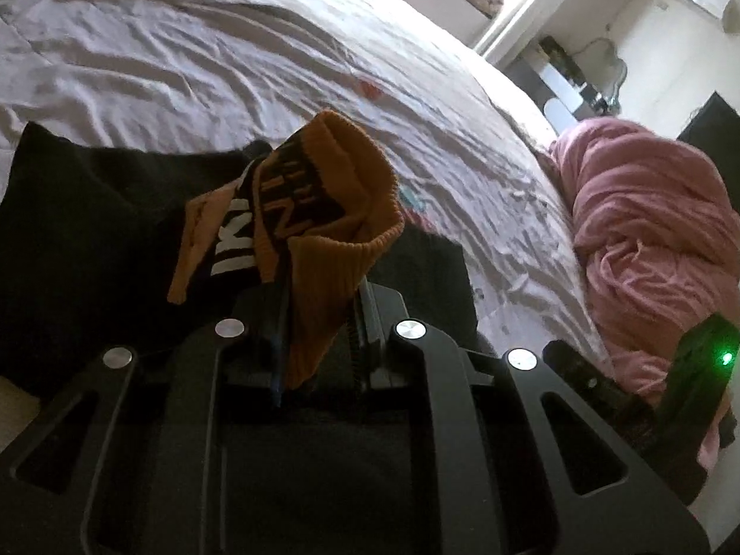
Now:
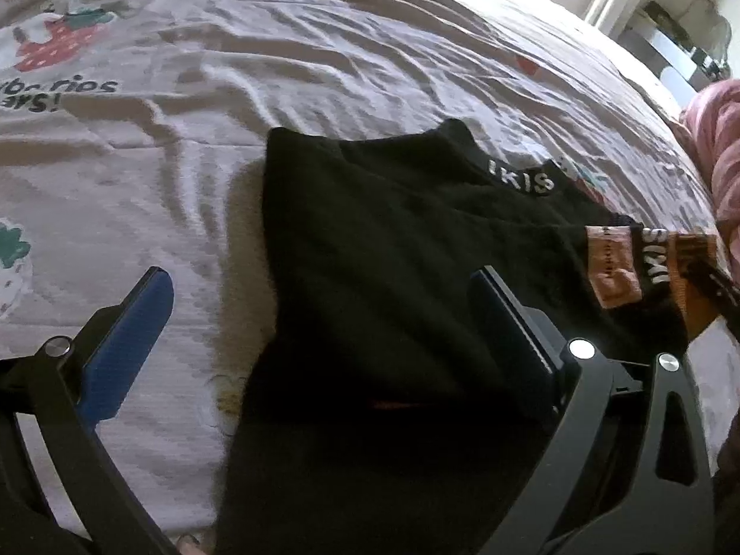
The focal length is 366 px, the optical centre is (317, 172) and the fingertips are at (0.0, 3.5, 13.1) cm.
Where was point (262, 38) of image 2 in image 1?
[112, 55]
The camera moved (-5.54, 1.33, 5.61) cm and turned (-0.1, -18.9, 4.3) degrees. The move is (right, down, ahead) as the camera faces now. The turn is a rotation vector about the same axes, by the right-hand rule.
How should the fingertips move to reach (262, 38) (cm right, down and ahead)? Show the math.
In image 1: (112, 55)
Lens distortion: too large to triangulate
Depth by eye ≈ 32.0 cm
Right of the camera ≈ -5.1 cm
Down from the camera ≈ -12.4 cm
Offset = (right, down, depth) - fingertips = (-5.1, -12.4, 32.0) - (0.0, 3.5, 13.1) = (-5.1, -15.9, 18.9) cm
Between the fingers? no
